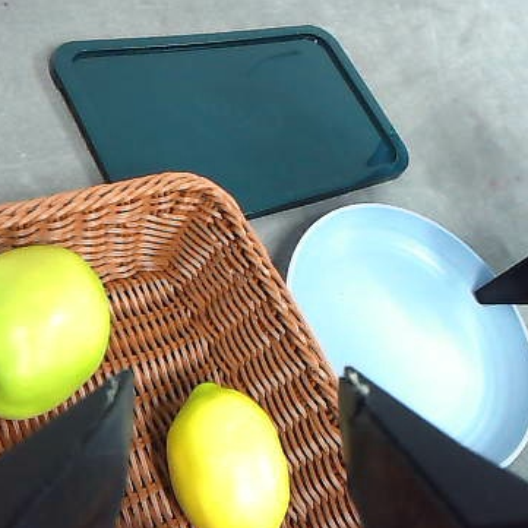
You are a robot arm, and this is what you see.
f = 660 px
The gap between the jaw tips and the flat dark tray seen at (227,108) is about 41 cm.
